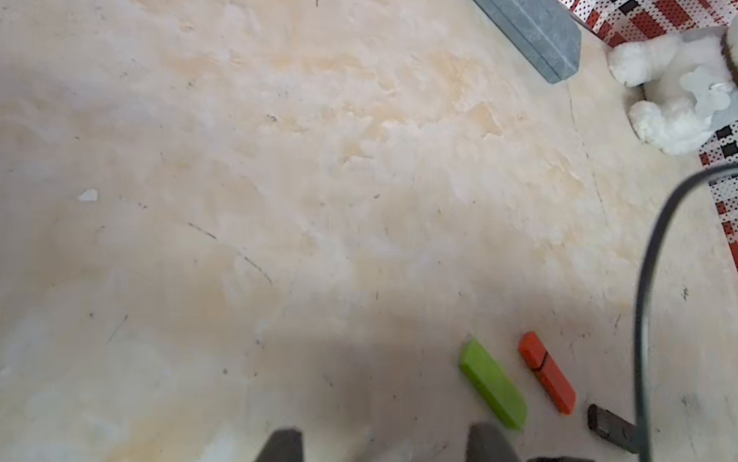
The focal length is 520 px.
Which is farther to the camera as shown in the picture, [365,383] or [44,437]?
[365,383]

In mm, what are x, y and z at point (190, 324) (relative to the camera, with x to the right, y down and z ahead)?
(-76, 36, 231)

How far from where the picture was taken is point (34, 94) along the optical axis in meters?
0.21

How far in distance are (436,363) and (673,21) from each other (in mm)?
651

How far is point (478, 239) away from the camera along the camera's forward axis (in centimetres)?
37.1

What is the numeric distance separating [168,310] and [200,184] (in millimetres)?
56

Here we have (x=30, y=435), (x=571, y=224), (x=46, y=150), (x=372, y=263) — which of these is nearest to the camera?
(x=30, y=435)

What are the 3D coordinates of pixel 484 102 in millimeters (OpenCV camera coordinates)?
(99, -103, 425)

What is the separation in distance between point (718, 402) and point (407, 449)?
1.410ft

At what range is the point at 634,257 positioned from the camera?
521 mm

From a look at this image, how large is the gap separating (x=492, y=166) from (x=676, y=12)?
1.603ft

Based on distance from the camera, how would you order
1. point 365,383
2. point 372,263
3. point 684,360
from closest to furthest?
point 365,383 < point 372,263 < point 684,360

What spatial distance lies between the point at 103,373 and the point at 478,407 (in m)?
0.21

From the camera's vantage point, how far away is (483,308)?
354 millimetres

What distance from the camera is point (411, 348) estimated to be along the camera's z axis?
305 mm

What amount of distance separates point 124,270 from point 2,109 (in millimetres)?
76

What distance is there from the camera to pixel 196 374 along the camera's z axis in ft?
0.75

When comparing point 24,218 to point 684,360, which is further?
point 684,360

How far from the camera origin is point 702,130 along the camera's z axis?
594mm

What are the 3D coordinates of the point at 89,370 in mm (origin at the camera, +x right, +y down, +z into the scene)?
(-104, 47, 204)

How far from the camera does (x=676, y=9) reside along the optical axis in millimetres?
673

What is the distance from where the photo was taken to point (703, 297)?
1.983 ft
